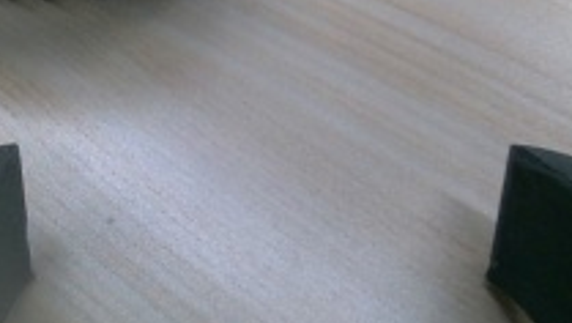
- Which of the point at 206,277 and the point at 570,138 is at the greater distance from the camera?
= point at 570,138
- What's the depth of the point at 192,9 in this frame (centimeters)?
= 12.8
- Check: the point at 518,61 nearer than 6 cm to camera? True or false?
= false
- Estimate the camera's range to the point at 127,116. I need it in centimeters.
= 11.5
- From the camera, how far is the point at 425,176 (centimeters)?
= 11.6
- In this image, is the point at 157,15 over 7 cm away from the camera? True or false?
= true
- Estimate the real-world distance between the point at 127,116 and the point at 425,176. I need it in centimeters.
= 5.8
